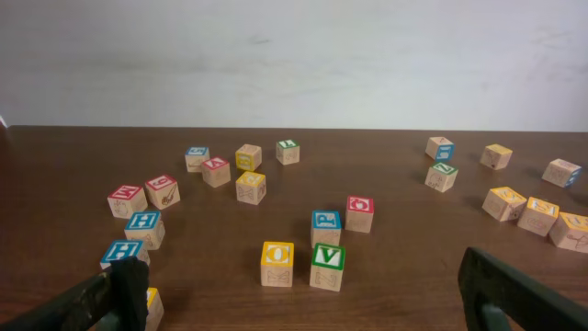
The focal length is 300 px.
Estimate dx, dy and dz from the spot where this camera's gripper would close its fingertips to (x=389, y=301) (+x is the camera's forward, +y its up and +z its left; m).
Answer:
(0.183, -0.093, -0.090)

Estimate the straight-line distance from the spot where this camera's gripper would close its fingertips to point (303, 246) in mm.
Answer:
248

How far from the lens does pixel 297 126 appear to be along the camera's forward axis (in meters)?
0.628

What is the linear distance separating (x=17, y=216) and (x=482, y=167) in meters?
0.683

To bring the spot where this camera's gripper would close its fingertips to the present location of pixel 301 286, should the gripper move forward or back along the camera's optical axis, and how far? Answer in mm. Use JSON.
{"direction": "forward", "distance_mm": 195}

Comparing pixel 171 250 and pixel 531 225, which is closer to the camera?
pixel 171 250

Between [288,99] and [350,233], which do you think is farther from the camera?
[288,99]

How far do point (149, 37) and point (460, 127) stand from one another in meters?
0.647

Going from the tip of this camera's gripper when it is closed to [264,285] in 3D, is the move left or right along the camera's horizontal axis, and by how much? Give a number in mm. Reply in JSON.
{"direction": "left", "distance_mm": 28}

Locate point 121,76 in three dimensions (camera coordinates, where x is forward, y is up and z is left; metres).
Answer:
(0.565, 0.170, 0.329)

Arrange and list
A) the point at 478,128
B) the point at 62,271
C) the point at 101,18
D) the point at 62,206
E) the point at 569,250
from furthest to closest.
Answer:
the point at 478,128
the point at 101,18
the point at 62,206
the point at 569,250
the point at 62,271

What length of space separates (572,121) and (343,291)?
0.699 meters

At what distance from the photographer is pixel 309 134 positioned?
1.984ft

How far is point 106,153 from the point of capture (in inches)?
20.39

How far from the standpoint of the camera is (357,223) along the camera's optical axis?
35.4 cm

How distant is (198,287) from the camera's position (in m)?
0.286

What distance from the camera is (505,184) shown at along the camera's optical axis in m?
0.461

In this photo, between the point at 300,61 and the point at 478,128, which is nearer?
the point at 300,61

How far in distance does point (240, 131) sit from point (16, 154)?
38.4 cm

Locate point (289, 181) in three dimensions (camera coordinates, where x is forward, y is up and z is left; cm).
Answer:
(45.3, -2.3, 0.7)

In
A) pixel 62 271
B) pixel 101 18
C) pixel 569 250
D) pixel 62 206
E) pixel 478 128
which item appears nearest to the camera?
pixel 62 271

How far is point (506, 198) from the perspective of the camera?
375 millimetres

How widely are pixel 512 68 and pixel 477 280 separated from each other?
66.5cm

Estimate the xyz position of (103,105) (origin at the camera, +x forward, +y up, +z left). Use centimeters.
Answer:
(59.4, 12.2, 38.3)

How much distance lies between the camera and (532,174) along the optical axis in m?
0.491

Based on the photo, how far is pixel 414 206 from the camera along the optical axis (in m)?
0.408

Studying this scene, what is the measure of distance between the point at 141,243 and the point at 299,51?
41.7cm
